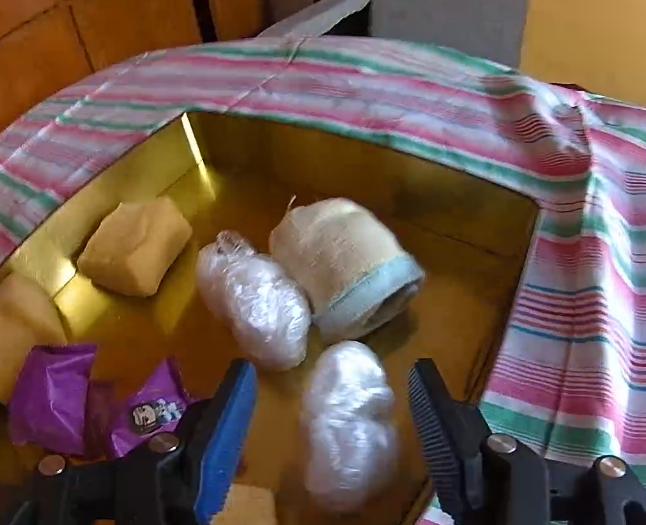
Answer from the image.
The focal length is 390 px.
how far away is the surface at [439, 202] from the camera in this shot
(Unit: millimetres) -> 222 millimetres
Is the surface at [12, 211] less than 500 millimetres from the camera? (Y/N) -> Y
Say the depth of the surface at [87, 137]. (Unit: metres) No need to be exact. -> 0.41 metres
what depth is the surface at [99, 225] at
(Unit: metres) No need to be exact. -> 0.24 metres
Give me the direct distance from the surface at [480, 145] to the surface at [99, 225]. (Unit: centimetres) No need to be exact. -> 30 centimetres
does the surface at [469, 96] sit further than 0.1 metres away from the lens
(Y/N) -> Y
